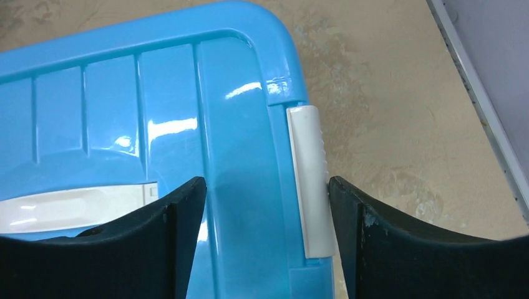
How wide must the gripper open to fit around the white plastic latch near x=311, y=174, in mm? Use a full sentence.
The width of the white plastic latch near x=311, y=174 is 17 mm.
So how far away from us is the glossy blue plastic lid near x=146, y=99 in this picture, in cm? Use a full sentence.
The camera is separated from the glossy blue plastic lid near x=146, y=99 by 16.9 cm.
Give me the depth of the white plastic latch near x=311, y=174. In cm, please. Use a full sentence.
From the viewpoint of this photo, the white plastic latch near x=311, y=174 is 14.3 cm away.
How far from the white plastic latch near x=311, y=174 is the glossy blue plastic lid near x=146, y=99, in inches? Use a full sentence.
The real-world distance between the glossy blue plastic lid near x=146, y=99 and the white plastic latch near x=311, y=174 is approximately 4.4 in.
